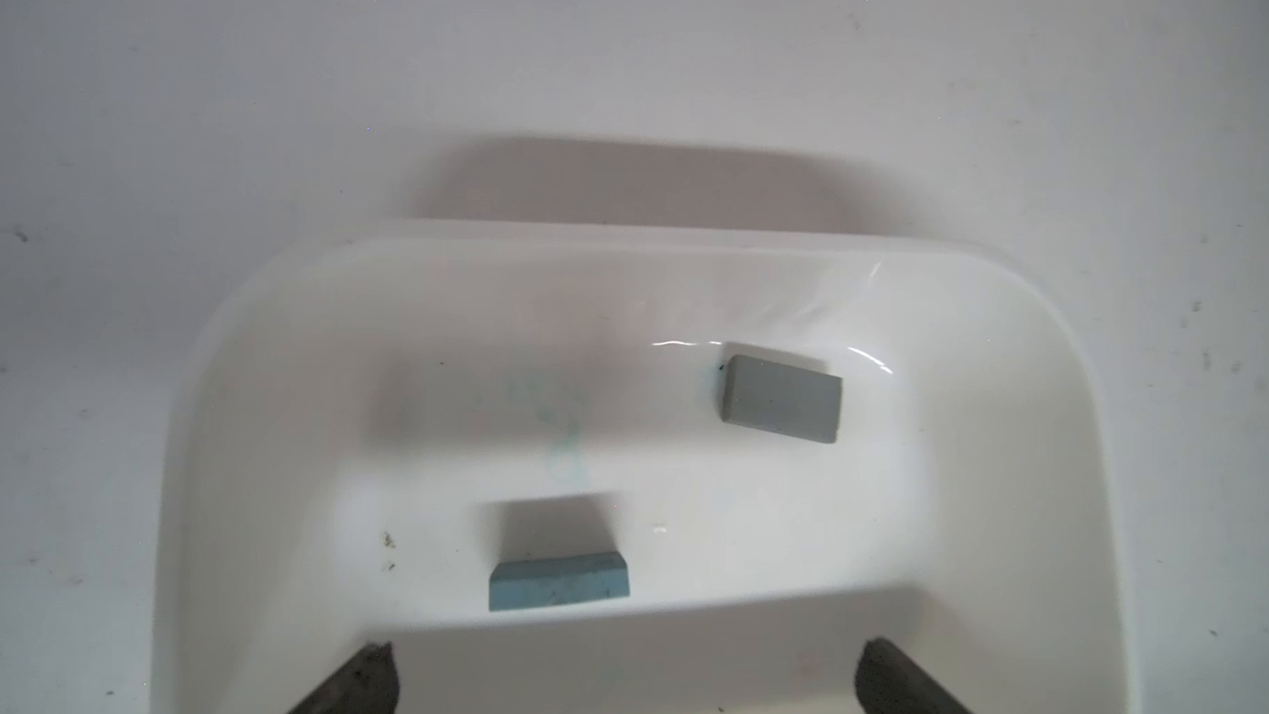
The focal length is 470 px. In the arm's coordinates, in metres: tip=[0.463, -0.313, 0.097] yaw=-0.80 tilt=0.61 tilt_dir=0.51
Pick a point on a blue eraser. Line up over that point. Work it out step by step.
Blue eraser: pixel (561, 581)
Where the gripper would land: (591, 590)
Offset right in the image ≈ -0.009 m
Offset up in the image ≈ 0.003 m
Image right, in the arm's axes = (cos(yaw), sin(yaw)) = (cos(-0.80), sin(-0.80)) = (0.697, -0.717)
Image up, in the arm's axes = (-sin(yaw), cos(yaw)) = (0.717, 0.697)
Move = offset right × image right + offset up × image up = -0.009 × (0.697, -0.717) + 0.003 × (0.717, 0.697) = (-0.004, 0.009) m
New position = tip + move = (0.463, -0.313) + (-0.004, 0.009) = (0.459, -0.304) m
Length of the move = √((-0.004)² + 0.009²) = 0.010 m
Lined up to begin with (within 0.02 m)? 0.010 < 0.02, so yes
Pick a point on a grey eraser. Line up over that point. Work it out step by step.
Grey eraser: pixel (778, 398)
Where the gripper would land: (591, 590)
Offset right in the image ≈ 0.073 m
Offset up in the image ≈ 0.060 m
Image right, in the arm's axes = (cos(yaw), sin(yaw)) = (cos(-0.80), sin(-0.80)) = (0.697, -0.717)
Image up, in the arm's axes = (-sin(yaw), cos(yaw)) = (0.717, 0.697)
Move = offset right × image right + offset up × image up = 0.073 × (0.697, -0.717) + 0.060 × (0.717, 0.697) = (0.094, -0.011) m
New position = tip + move = (0.463, -0.313) + (0.094, -0.011) = (0.557, -0.324) m
Length of the move = √(0.094² + (-0.011)²) = 0.095 m
Lined up to begin with (within 0.02 m)? 0.095 ≥ 0.02, so no
